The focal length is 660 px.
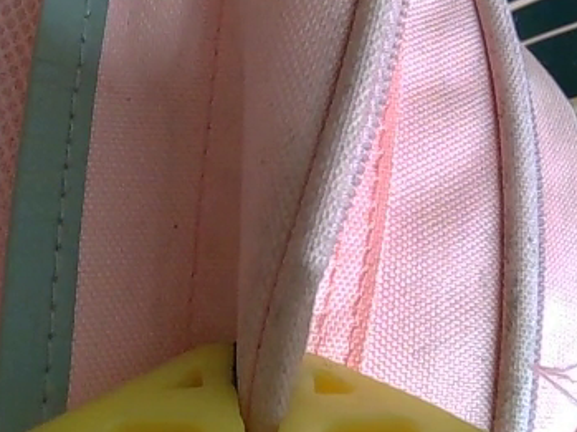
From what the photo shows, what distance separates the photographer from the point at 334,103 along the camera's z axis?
0.09 m

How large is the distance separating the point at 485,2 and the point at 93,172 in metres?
0.08

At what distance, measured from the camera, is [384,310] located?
0.11m

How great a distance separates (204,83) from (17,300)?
0.05 meters

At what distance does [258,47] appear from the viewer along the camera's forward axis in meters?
0.09

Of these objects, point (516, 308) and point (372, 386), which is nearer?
point (372, 386)

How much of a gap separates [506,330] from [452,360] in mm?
11

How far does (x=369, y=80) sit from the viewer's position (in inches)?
3.41

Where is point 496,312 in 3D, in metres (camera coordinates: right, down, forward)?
(0.036, 0.016, 0.118)

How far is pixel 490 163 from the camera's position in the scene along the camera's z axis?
0.12 m

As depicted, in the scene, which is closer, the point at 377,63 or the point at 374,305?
the point at 377,63

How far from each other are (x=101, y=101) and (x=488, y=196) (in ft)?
0.23

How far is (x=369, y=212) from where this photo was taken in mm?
111

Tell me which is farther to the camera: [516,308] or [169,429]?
[516,308]

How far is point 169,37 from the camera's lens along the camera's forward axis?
11.0 cm

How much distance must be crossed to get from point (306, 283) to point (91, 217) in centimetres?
4.4

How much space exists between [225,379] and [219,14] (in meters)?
0.06

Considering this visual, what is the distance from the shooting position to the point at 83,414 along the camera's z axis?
0.07 metres

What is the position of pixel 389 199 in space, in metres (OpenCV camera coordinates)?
(0.017, -0.003, 0.113)

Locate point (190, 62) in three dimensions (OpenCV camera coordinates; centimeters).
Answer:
(-1.7, -2.6, 10.9)

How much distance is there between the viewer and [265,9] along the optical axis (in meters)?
0.09
